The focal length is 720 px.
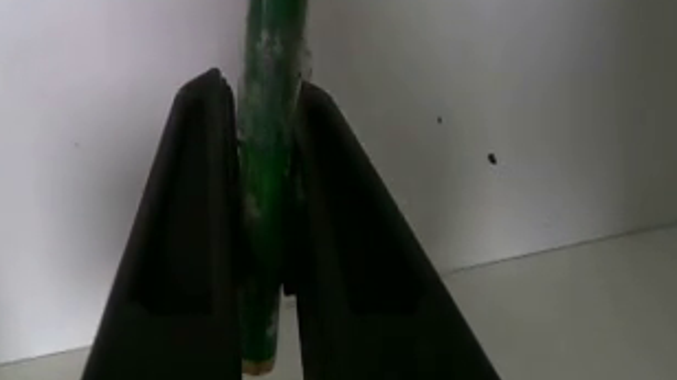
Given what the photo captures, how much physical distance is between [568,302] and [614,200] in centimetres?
3.3

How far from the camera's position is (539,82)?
192mm

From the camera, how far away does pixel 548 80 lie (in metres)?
0.192

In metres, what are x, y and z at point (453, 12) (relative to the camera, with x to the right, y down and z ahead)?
(0.027, -0.044, 0.179)

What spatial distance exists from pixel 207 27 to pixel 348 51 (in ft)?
0.116

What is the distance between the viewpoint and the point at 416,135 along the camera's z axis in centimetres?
19.3

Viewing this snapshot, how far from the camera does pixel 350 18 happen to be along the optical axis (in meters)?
0.175

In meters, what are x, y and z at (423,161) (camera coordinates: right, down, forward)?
(0.021, -0.008, 0.197)

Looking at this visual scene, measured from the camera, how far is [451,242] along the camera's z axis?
21.2cm

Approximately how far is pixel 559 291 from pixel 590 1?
0.248 ft

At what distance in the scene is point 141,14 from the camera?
167mm

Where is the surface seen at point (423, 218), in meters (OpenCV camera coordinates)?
(0.022, 0.007, 0.205)

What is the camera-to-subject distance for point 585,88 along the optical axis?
19.5 cm

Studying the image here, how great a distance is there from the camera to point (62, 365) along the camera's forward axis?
7.80 inches

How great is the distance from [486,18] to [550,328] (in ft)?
0.257

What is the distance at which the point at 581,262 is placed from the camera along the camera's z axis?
0.214m

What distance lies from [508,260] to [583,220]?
0.075ft

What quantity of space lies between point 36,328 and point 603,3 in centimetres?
17.6
